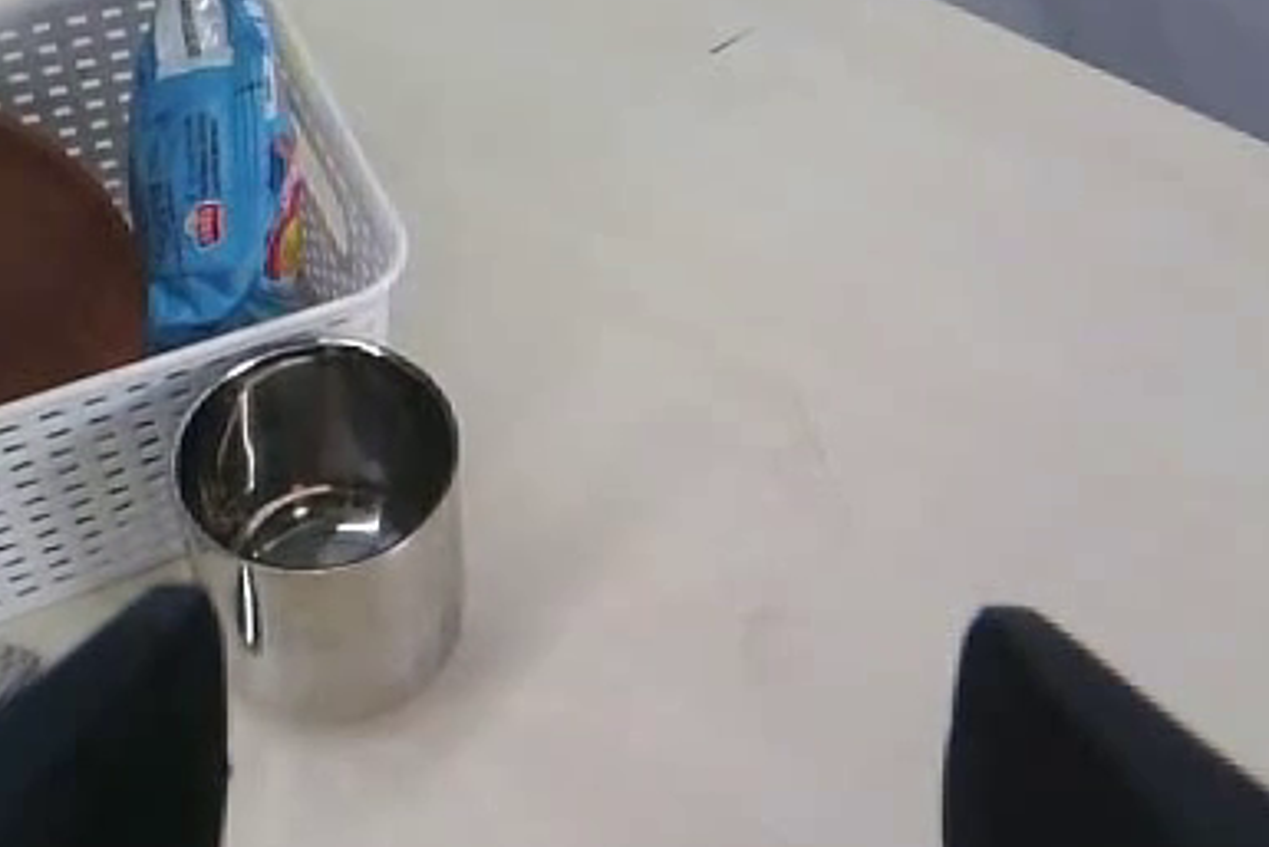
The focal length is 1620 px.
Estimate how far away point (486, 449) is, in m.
0.476
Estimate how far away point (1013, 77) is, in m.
0.585
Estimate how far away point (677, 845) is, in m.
0.399
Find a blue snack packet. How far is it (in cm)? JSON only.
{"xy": [215, 173], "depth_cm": 42.1}
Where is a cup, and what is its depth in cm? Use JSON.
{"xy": [321, 453], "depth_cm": 41.8}
